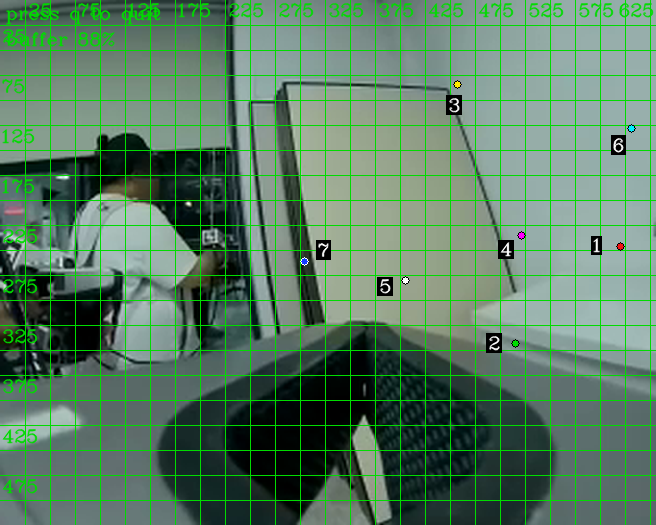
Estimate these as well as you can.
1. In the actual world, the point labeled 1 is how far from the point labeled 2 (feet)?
Roughly 1.8 ft.
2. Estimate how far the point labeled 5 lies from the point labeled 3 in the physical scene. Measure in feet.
The distance is about 3.5 ft.
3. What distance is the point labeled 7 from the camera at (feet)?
About 4.4 ft from the camera.
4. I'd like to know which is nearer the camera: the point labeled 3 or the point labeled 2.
Looks like the point labeled 2.
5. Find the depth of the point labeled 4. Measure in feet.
Around 4.4 ft.
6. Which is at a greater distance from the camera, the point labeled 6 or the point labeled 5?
The point labeled 5 is more distant.
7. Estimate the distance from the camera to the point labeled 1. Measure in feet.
About 3.0 ft from the camera.
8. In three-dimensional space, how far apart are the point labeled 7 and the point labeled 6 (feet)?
Somewhere around 4.3 ft.
